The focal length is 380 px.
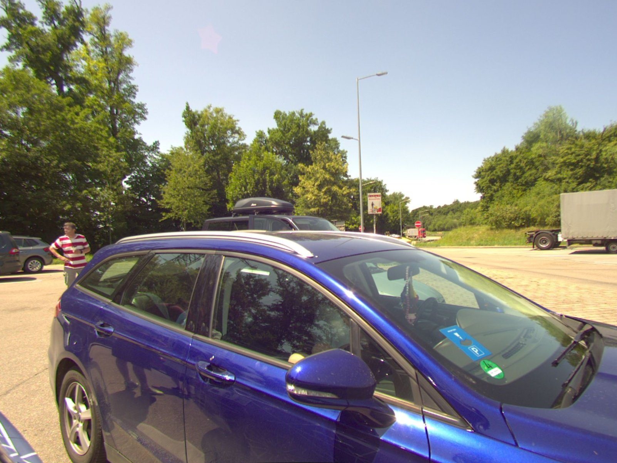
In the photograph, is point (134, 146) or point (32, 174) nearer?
point (32, 174)

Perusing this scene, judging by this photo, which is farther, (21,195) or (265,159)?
(265,159)

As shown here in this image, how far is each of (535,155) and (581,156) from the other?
517 inches

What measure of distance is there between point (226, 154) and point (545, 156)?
3928 centimetres

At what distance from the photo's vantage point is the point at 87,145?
28.6m

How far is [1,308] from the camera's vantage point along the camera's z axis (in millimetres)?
8002

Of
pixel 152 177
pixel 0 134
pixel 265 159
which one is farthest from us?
pixel 152 177

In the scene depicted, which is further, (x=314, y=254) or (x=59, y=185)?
(x=59, y=185)

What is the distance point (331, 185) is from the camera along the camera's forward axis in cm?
2443

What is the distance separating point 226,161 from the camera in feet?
169

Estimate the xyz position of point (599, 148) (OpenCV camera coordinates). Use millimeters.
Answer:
(25453, -7037, 34020)

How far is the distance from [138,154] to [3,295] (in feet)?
113

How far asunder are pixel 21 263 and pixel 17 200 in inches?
416

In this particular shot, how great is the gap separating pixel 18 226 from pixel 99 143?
9148 mm

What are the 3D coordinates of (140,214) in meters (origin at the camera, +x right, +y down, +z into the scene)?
(-16.52, -1.61, 37.67)

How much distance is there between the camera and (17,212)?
23.8 metres

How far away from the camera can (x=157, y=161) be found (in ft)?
156

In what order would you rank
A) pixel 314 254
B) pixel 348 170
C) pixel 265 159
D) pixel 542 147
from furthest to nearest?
1. pixel 542 147
2. pixel 265 159
3. pixel 348 170
4. pixel 314 254

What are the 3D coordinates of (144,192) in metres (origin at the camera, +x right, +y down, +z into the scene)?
(-16.20, -3.73, 37.58)

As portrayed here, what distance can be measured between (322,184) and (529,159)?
35715 millimetres

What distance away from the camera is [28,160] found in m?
24.5

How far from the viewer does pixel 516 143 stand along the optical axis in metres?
49.7

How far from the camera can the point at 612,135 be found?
134ft
